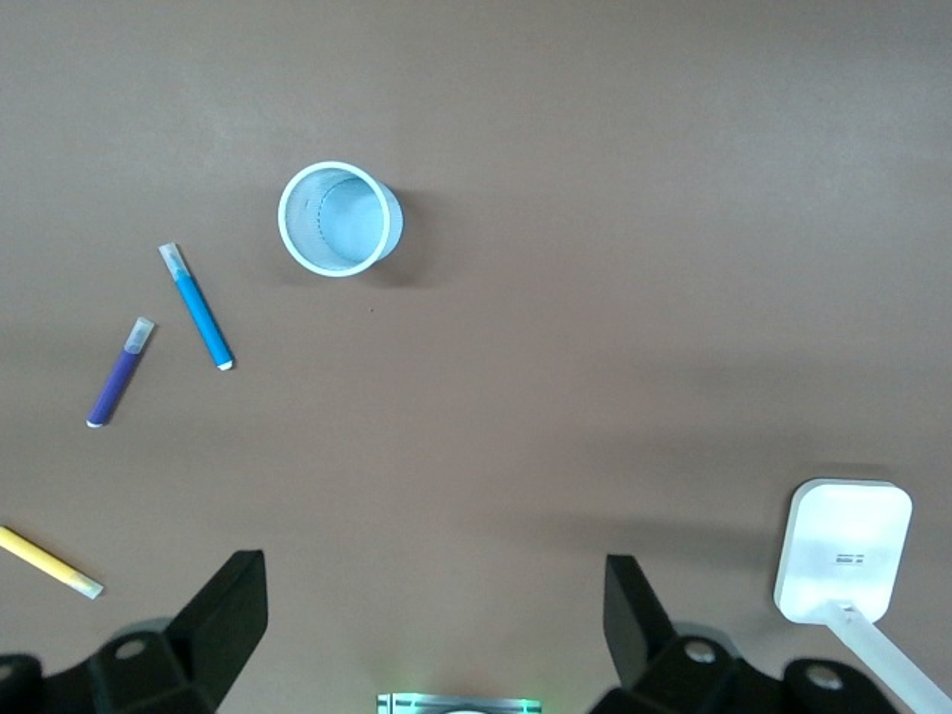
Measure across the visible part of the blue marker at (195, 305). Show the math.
Actual size ≈ 13.4 cm
Edges: (165, 244), (227, 367)
Size in pixels = √((227 − 165)² + (367 − 244)²) = 138 px
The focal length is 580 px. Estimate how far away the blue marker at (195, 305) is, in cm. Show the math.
Depth = focal length × actual size / size in pixels = 580 × 13.4 / 138 = 56.3 cm
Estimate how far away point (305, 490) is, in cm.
62.0
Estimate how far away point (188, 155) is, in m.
0.543
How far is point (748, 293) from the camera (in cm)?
56.2
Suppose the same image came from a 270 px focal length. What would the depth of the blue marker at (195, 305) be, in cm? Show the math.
Depth = focal length × actual size / size in pixels = 270 × 13.4 / 138 = 26.2 cm
